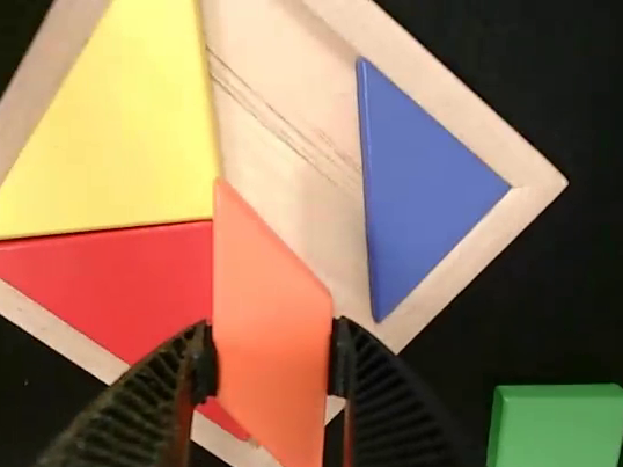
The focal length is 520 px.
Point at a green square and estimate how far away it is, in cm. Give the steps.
Pixel: (555, 440)
Edges: (489, 442), (622, 442)
Span in pixels = 622 − 489 = 133 px
Physical span ≈ 3.7 cm
Distance = focal length × physical span ÷ span in pixels = 520 × 3.7 ÷ 133 = 14.5 cm
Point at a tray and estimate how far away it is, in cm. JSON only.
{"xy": [536, 185], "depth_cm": 12.8}
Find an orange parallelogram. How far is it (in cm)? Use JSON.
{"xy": [265, 291], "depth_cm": 12.3}
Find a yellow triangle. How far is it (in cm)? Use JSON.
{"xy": [115, 139], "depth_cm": 12.5}
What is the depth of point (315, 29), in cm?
12.0
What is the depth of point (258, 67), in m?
0.12
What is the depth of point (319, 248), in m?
0.14
